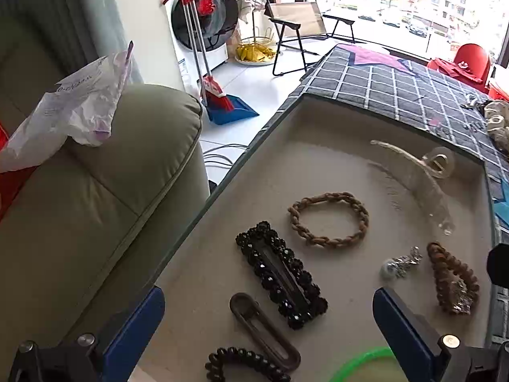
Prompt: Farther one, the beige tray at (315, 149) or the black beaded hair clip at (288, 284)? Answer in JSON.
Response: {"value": "beige tray"}

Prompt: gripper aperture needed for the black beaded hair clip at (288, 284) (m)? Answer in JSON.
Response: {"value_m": 0.029}

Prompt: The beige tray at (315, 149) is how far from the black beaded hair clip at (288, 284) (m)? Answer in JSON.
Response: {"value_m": 0.137}

